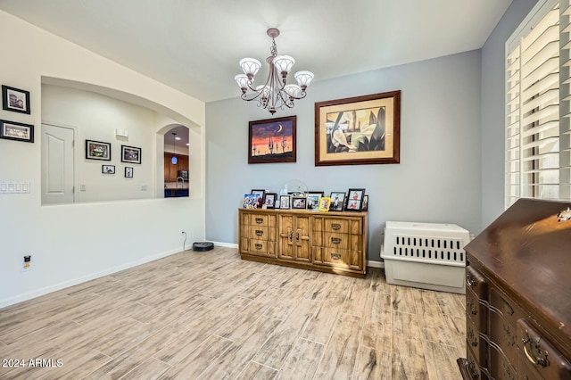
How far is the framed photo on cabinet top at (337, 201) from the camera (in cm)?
339.6
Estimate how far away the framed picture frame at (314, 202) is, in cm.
351.6
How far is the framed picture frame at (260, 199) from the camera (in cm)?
394.1
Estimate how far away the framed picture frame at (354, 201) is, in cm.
329.5
